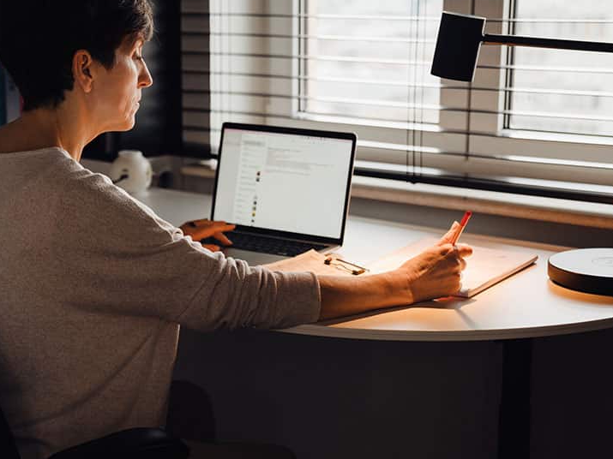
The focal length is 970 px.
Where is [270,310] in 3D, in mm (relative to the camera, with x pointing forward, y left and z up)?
(1505, 56, -126)

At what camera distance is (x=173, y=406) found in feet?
6.22

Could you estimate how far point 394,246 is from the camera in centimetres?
204

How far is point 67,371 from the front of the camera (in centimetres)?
137

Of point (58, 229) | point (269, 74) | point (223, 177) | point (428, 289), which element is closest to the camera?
point (58, 229)

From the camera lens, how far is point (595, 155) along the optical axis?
2.16m

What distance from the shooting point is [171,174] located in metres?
2.67

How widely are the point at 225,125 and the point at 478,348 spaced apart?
0.76 m

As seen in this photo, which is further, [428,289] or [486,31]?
[486,31]

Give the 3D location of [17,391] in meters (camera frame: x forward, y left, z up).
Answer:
(1.38, 0.42, -0.24)

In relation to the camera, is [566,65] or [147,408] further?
[566,65]

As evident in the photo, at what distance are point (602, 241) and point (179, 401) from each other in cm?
94

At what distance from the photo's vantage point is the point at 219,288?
1.42m

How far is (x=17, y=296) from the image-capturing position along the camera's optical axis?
133 cm

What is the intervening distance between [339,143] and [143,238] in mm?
744

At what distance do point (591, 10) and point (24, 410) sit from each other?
145 centimetres

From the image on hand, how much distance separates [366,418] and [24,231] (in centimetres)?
127

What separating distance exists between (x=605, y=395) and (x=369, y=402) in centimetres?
56

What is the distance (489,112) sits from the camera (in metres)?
2.17

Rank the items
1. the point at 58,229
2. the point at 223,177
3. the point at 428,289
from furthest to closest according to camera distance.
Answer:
the point at 223,177
the point at 428,289
the point at 58,229

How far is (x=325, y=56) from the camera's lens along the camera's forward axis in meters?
2.39

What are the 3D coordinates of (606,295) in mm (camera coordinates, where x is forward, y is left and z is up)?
(1703, -514, -113)

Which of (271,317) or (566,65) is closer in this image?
(271,317)
